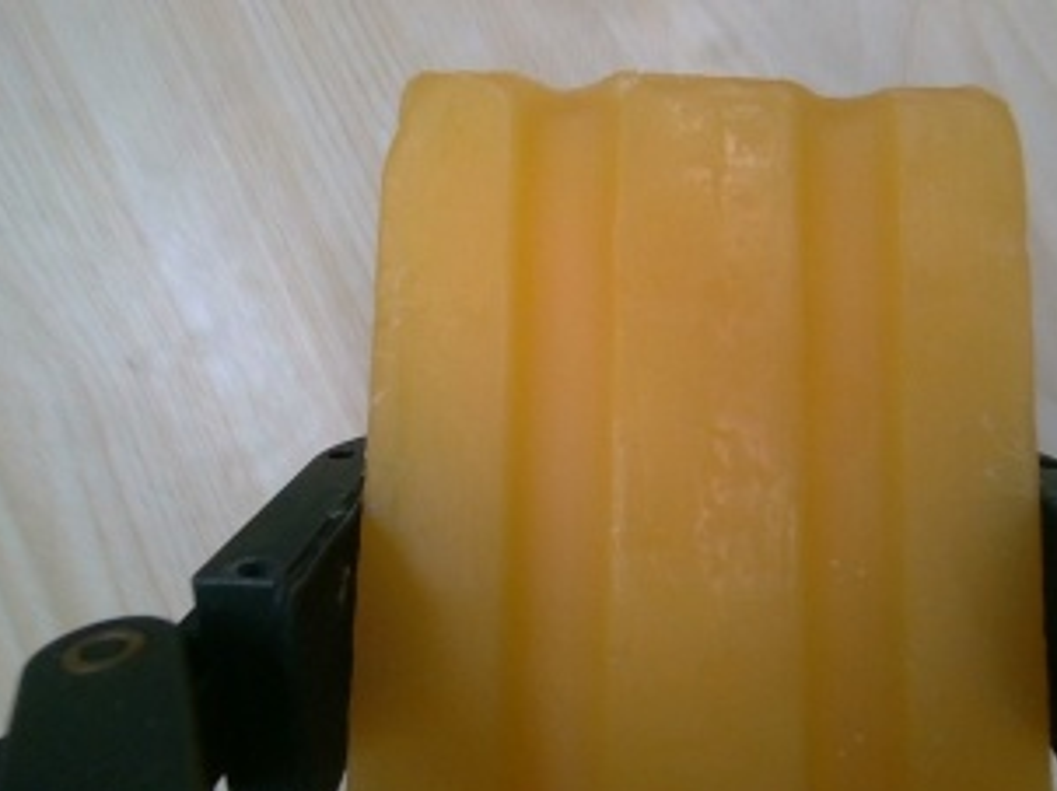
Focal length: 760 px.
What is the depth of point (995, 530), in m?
0.076
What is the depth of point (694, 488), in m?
0.075
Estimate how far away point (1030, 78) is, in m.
0.145
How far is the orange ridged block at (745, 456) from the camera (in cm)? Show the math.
Physical size ≈ 6.8 cm
Edge pixels: (369, 456), (1034, 456)
Size in the image = 1034 - 369 = 665 px
Depth = focal length * physical size / size in the image = 760 * 6.8 / 665 = 7.8 cm
